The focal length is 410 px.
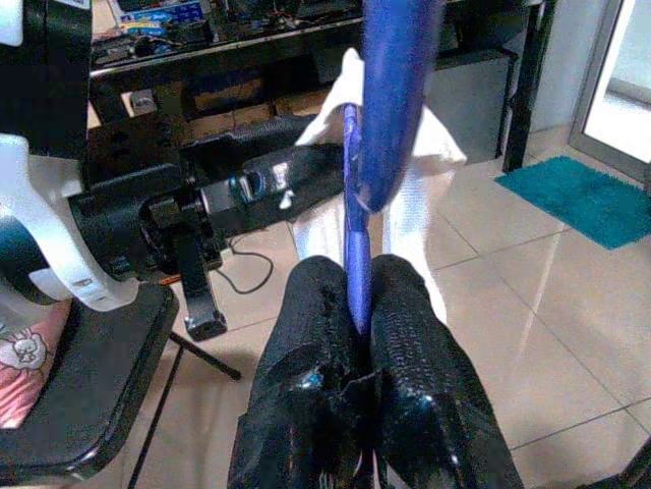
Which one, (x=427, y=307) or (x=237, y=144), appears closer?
(x=427, y=307)

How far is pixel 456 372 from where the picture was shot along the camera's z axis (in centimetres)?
6.2

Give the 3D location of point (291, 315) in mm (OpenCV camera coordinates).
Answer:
(-6, 14, 72)

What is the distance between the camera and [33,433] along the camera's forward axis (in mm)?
652

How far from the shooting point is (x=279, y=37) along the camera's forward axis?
3.524ft

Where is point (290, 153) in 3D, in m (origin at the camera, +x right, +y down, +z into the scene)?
(-0.013, -0.028, 0.141)

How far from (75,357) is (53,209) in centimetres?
77.9

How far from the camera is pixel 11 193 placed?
11.3 cm

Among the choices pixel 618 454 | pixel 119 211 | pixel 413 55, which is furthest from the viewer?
pixel 618 454

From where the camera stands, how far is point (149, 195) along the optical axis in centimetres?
13.3

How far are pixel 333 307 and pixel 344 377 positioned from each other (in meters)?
0.014

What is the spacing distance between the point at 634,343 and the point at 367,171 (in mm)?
1139

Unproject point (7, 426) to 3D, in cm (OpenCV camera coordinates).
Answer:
(-52.3, 31.2, 66.3)

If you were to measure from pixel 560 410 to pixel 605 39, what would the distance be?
1.179 m

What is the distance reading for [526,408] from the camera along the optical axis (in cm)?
87.2

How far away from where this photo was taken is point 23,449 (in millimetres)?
632

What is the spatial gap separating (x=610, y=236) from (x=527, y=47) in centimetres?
62.2

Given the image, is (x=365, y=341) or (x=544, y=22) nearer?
(x=365, y=341)

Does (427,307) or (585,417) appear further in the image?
(585,417)

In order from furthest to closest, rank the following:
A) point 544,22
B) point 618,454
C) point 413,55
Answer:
1. point 544,22
2. point 618,454
3. point 413,55

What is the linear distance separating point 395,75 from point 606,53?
5.482ft

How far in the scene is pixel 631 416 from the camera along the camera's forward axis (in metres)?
0.837

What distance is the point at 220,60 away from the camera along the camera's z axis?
1.083 metres
